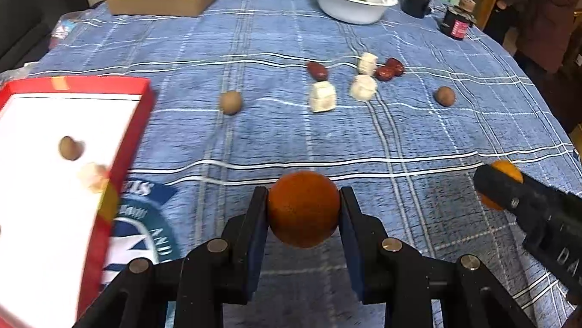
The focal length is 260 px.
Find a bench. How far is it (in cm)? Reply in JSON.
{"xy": [424, 132], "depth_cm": 25.7}
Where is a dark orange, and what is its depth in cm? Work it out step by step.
Position in the image: (303, 208)
Edges: (304, 170), (304, 248)
Apparent size = 248 − 170 = 78 px
Real size ≈ 3.4 cm
Depth = focal length × real size ÷ apparent size = 260 × 3.4 ÷ 78 = 11.3 cm
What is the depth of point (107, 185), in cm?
15.0
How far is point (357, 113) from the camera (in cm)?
26.3
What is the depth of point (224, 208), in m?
0.180
